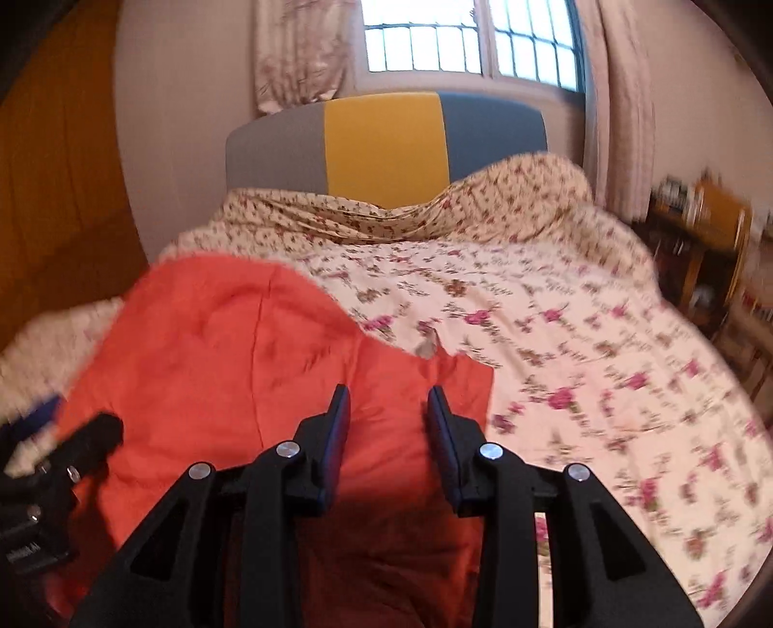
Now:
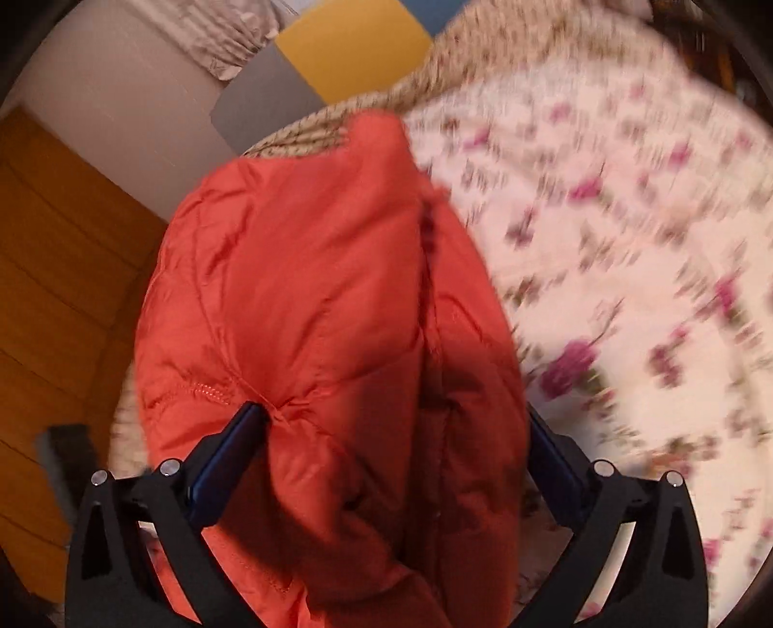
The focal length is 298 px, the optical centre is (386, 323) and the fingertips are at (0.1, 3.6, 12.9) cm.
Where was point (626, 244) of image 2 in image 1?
[585, 450]
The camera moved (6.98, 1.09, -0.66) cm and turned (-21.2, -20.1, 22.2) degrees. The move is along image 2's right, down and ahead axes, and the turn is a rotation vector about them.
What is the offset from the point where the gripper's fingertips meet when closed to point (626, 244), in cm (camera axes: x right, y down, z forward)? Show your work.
Match in image 1: (585, 450)
Lens distortion: too large to triangulate
Estimated depth: about 11.2 cm
Right of the camera: about 12.4 cm
Down from the camera: about -4.1 cm
From the fingertips = (right, down, depth) - fingertips = (12.4, -4.1, 11.2) - (0.1, 3.6, 12.9) = (12.3, -7.7, -1.7) cm
Between the fingers? no
